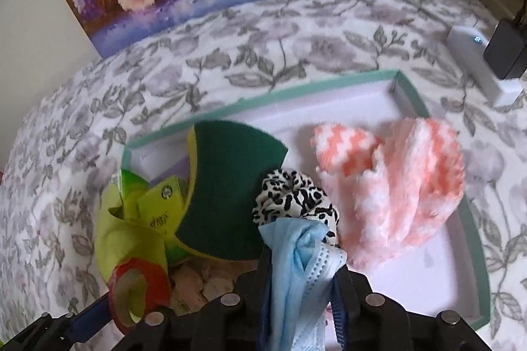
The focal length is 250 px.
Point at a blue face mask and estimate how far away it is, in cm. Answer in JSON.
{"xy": [301, 266], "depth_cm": 9.8}
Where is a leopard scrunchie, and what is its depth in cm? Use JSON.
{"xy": [293, 196], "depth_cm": 14.3}
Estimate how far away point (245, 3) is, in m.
0.339
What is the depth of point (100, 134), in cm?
28.1
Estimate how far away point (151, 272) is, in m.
0.138
